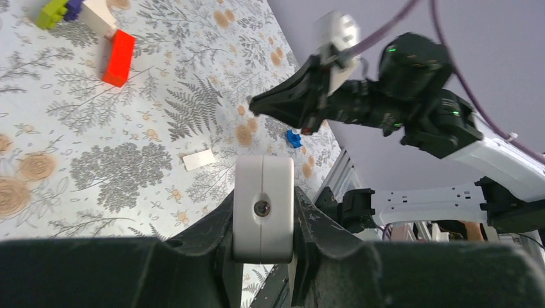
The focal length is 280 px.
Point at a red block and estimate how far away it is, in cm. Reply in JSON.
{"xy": [116, 74], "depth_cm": 36.4}
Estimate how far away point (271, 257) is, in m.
0.088
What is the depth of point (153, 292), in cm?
3.7
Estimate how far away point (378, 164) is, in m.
0.895
